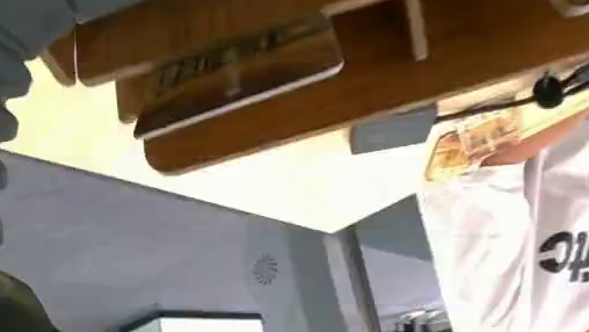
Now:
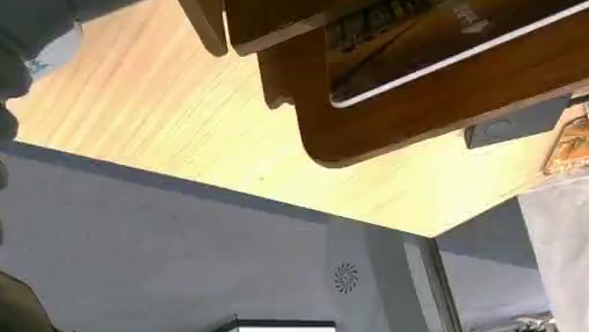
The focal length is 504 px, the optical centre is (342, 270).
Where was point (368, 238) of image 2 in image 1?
[288, 232]
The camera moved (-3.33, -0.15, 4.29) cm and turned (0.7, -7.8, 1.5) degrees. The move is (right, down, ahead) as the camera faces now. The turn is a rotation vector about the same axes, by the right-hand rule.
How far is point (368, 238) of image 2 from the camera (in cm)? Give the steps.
In image 1: (288, 232)
Lens distortion: small
With the camera's turn undone = (288, 232) rotated by (-0.7, 7.8, -1.5) degrees = (356, 239)
Shift in x = 356 - 368 = -12 px
Pixels from centre = 356 - 342 = 14 px
Depth = (focal length · move right - pixels from centre · move ahead) / shift = (504 · (-3.33) - 14 · 4.29) / (-12) = (-1678.32 - 60.06) / (-12) = -1738.38 / (-12) = 144.9 cm
